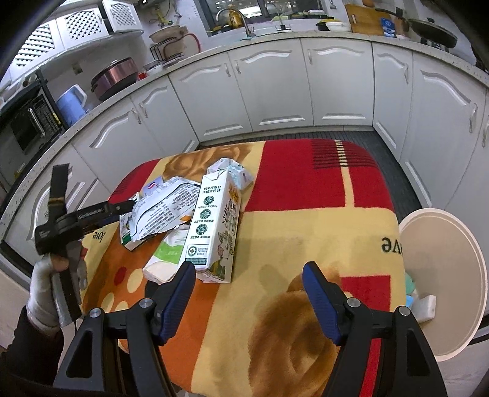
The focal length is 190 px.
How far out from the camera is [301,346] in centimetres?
12.9

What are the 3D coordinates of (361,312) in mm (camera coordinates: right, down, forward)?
(51, 42, 64)

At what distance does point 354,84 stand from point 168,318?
4.554 feet

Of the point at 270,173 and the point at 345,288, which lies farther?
the point at 270,173

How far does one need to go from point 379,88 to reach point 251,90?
0.85m

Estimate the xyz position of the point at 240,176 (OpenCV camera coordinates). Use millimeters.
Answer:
(-7, -51, 238)

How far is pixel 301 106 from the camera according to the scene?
3.542ft

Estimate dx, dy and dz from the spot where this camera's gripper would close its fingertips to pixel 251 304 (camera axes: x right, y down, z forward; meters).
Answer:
(0.004, 0.047, 0.037)

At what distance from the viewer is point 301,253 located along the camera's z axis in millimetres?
183

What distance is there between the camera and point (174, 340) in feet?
0.52

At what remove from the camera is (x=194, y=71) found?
3.096ft

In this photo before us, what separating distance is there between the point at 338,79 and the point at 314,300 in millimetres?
1304

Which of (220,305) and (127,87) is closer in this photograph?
(220,305)

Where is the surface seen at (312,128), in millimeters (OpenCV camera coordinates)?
(482, -641, 1199)

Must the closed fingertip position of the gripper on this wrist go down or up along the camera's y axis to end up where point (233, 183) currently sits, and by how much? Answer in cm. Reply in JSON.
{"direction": "up", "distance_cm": 7.5}

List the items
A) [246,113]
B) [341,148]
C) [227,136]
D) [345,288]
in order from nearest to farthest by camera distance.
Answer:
[345,288] < [341,148] < [246,113] < [227,136]

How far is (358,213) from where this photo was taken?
0.615ft

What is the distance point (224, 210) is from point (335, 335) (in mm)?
151

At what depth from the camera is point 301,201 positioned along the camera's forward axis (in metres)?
0.22

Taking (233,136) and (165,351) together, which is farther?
(233,136)

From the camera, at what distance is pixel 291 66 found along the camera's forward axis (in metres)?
0.85

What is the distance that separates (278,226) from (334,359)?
0.495ft

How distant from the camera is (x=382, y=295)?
132 mm

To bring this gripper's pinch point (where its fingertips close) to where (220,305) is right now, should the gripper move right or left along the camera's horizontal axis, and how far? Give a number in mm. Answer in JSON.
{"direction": "left", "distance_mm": 27}

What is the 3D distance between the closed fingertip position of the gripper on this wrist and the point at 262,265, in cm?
6.2

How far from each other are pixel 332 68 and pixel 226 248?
125.6cm

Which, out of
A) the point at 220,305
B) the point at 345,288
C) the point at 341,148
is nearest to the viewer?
the point at 345,288
